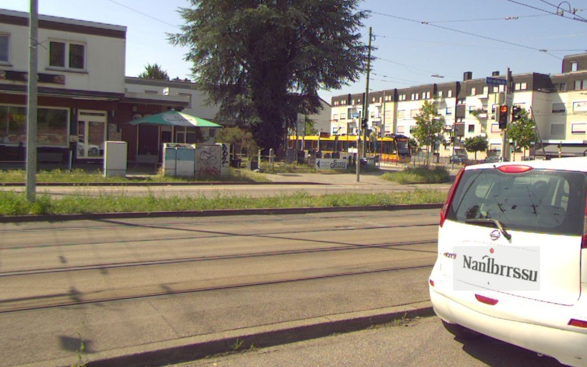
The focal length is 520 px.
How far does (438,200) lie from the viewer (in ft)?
14.4

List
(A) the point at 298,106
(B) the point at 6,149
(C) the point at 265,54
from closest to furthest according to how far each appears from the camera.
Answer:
(B) the point at 6,149, (C) the point at 265,54, (A) the point at 298,106

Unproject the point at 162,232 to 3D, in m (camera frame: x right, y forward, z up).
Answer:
(-2.15, 8.73, -0.77)

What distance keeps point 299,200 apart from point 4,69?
60.6 ft

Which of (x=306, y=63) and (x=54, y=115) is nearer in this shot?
(x=306, y=63)

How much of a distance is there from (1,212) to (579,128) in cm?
7229

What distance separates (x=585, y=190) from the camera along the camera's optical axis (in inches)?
129

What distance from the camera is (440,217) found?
4.18 m

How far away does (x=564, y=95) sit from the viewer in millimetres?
68982

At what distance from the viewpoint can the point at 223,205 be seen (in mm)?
11375

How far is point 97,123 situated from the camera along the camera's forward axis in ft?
108

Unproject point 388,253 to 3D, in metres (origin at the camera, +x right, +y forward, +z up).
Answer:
(1.43, 7.84, -1.00)

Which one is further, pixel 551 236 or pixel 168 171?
pixel 168 171

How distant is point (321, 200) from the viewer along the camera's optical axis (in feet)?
42.5

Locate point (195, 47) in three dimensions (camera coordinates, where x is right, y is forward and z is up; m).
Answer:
(-7.36, 39.09, 9.81)

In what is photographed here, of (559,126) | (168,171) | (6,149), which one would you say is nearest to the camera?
(168,171)

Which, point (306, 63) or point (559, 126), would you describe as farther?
point (559, 126)

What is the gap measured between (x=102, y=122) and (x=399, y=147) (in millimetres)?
40272

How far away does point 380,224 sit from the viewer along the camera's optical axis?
10337 mm

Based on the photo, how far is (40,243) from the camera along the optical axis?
7556 mm

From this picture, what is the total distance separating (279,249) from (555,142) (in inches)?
2366

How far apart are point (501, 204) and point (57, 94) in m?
27.3

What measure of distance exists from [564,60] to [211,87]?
191ft
